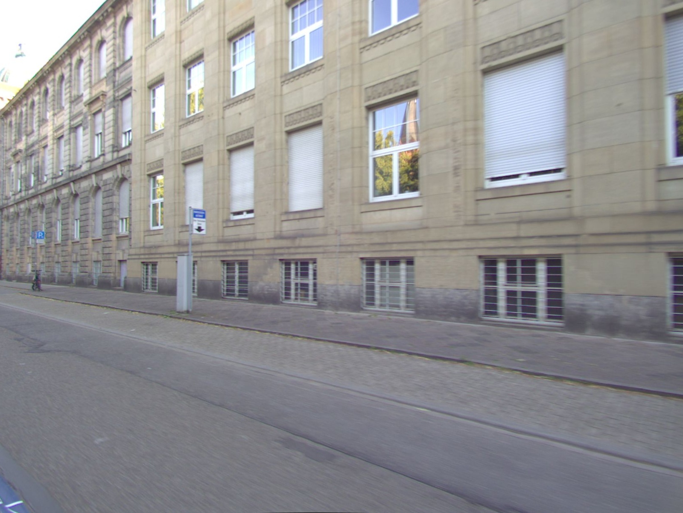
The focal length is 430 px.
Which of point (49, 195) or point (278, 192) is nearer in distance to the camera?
point (278, 192)

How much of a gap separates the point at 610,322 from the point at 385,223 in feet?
17.8

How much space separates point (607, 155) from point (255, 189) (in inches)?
407

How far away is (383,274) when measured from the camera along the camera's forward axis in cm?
1149

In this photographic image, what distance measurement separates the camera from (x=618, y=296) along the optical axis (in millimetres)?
8027

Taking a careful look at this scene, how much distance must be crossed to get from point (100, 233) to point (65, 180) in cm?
743

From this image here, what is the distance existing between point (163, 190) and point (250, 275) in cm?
1006

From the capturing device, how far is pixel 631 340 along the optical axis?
7897mm

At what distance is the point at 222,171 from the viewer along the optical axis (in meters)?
16.2

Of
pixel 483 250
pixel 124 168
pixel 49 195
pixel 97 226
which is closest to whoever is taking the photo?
pixel 483 250

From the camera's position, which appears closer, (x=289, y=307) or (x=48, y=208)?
(x=289, y=307)

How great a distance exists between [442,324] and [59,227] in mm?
29651

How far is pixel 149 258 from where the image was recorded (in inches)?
761

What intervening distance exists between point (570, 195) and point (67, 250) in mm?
29113

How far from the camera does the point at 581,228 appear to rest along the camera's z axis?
8451 millimetres

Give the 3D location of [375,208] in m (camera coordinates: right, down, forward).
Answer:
(0.92, -1.26, 11.64)

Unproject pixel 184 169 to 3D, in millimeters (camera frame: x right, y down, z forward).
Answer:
(-6903, -3681, 18309)

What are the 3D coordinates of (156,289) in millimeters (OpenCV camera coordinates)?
(-8587, 1498, 19258)

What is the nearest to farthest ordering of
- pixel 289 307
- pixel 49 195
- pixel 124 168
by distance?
pixel 289 307, pixel 124 168, pixel 49 195

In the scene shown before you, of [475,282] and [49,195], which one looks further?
[49,195]

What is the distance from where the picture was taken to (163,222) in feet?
61.4

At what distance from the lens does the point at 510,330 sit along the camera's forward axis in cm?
915

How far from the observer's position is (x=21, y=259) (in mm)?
33956
